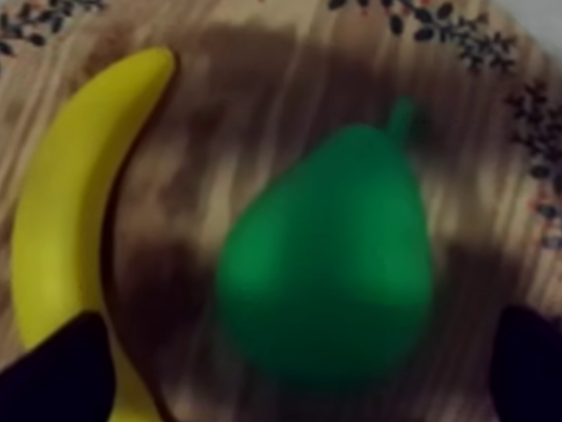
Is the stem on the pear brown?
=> No, the stem is green.
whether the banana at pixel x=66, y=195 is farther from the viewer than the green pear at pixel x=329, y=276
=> Yep
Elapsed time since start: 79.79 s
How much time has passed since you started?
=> 79.79 s
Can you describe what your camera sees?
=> A yellow banana and a green pear lie on a wood-grain surface decorated with dark leafy sprigs, with dark gripper fingers at the lower corners.
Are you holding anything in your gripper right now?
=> No, nothing is gripped between the fingers.
